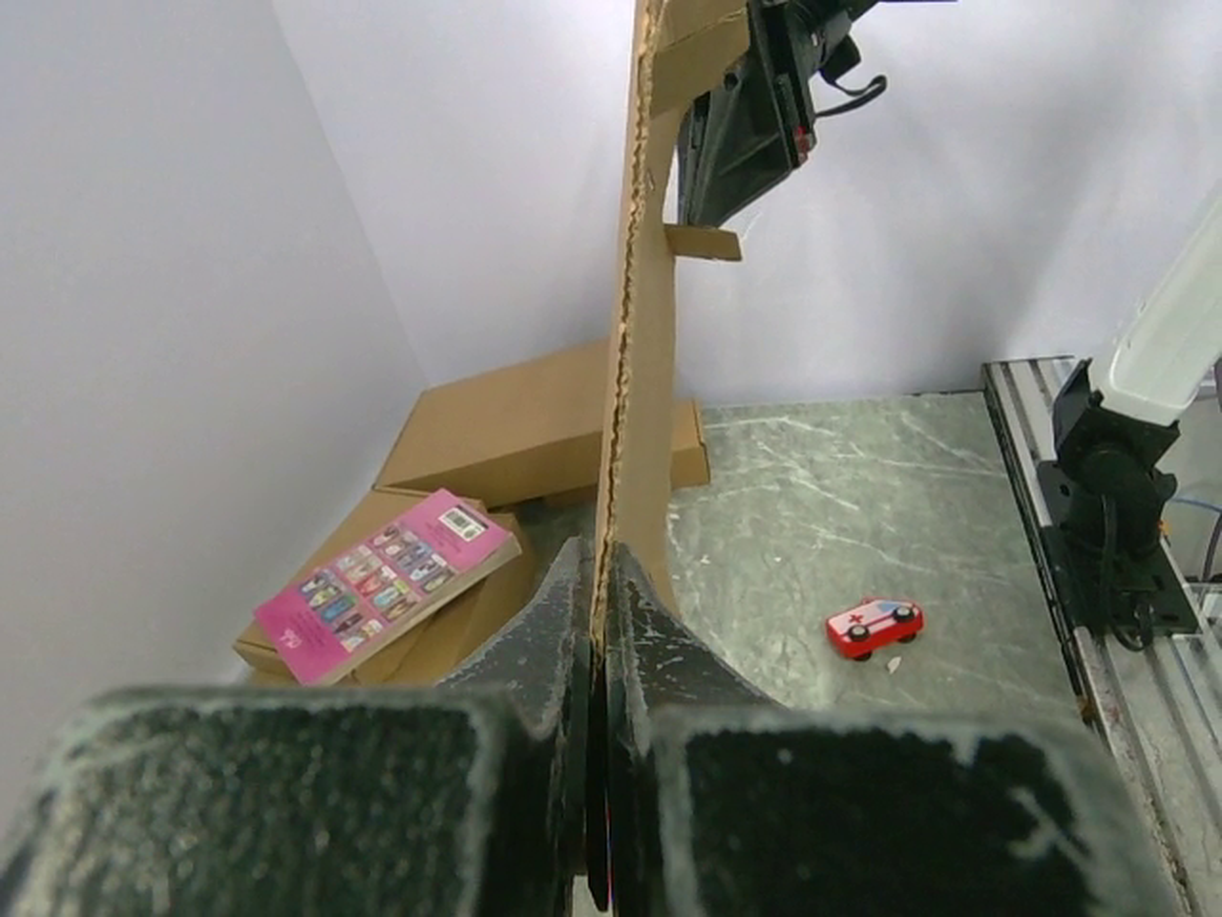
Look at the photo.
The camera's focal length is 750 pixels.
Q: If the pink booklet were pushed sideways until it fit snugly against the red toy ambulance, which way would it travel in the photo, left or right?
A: right
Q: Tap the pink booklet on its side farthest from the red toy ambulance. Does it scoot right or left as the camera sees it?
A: right
